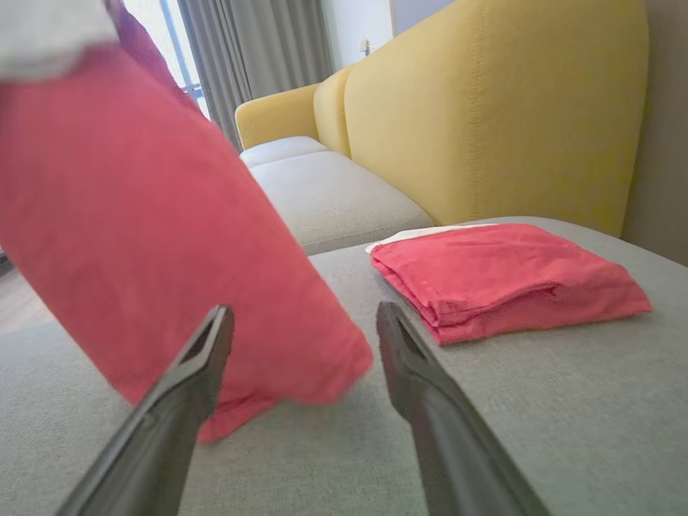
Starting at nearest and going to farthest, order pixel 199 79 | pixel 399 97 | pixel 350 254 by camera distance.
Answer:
1. pixel 350 254
2. pixel 399 97
3. pixel 199 79

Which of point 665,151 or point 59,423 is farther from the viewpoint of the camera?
point 665,151

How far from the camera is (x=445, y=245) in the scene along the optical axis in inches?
13.03

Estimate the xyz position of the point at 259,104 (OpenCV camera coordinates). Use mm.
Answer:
(-626, -1136, 2641)

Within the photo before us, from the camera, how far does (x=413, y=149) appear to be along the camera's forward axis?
788 mm

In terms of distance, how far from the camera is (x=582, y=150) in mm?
607

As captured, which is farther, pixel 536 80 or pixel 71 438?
pixel 536 80

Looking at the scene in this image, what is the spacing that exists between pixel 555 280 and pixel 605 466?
120 mm

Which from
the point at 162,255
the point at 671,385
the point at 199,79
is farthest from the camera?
the point at 199,79

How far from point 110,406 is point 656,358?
38.1 centimetres

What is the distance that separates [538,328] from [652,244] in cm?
52.5

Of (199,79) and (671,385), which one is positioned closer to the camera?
(671,385)

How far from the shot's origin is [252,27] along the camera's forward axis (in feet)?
10.459

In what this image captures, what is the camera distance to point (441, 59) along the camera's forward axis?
61.8cm

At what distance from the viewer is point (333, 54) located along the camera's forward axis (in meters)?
3.225

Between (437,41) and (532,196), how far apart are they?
0.306 m

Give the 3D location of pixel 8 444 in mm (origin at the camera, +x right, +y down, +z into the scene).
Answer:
(-252, 140, 220)

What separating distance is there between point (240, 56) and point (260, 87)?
0.305m

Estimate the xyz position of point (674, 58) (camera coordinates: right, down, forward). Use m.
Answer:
(0.461, -0.278, 0.542)

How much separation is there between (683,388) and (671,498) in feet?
0.260

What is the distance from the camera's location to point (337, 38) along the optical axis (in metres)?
2.882

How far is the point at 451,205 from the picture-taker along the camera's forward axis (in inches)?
26.45

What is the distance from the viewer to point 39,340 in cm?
36.9
